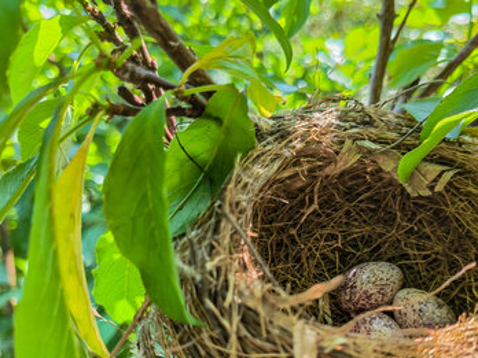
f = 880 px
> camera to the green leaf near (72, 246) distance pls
About 30.5 centimetres.
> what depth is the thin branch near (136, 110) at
The thin branch near (136, 110) sits about 35.0 centimetres away.
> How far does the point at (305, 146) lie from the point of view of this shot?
Roughly 40.6 centimetres.
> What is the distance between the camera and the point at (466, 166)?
42.2 centimetres from the camera.
